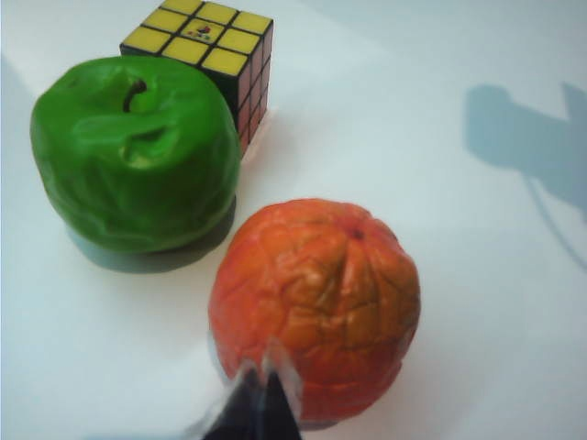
Q1. Should the gripper go up or down in the onboard camera view so it's aimed squarely at the orange-red fruit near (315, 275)?
A: down
B: up
A1. B

Q2. On which side, left or right, of the fingers is the orange-red fruit?
A: right
B: left
A2. A

Q3. In gripper-forward terms, how far away is the orange-red fruit from the tips?
A3. 28 mm.

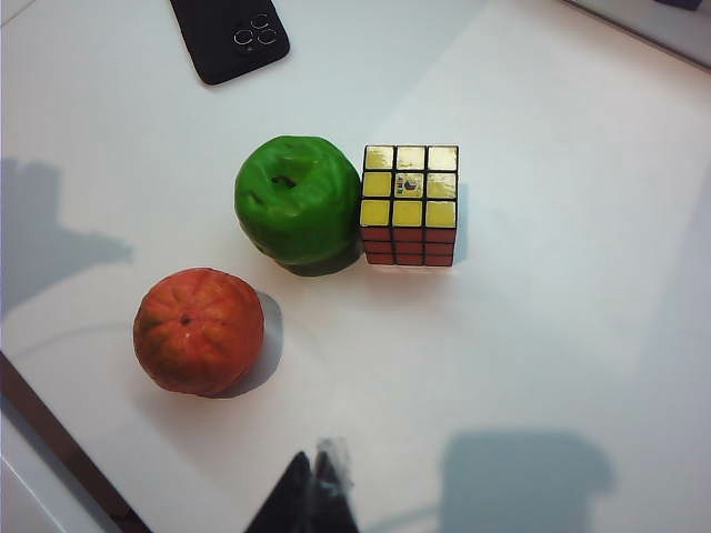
Q4. Should the gripper go up or down in the onboard camera view so it's aimed squarely at the phone?
A: up
B: down
A4. A

Q5. On which side, left or right, of the fingers is the phone?
A: left
B: right
A5. A

Q6. In gripper-forward terms, how far away is the phone from the tips?
A: 730 mm
B: 212 mm
C: 115 mm
D: 394 mm
A6. D

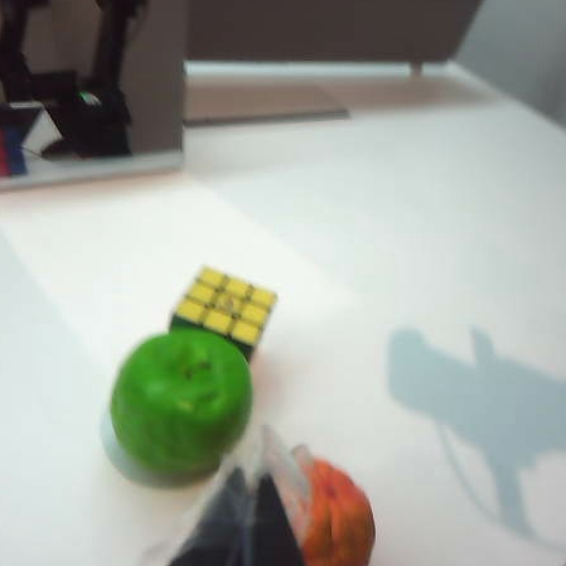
Q7. Should the gripper go up or down in the onboard camera view so it's aimed squarely at the fruit near (339, 540)?
A: up
B: down
A7. B

Q8. On which side, left or right, of the fingers is the fruit near (339, 540)?
A: left
B: right
A8. B

Q9. In gripper-forward terms, how far away is the fruit near (339, 540) from the tips?
A: 159 mm
B: 106 mm
A9. B

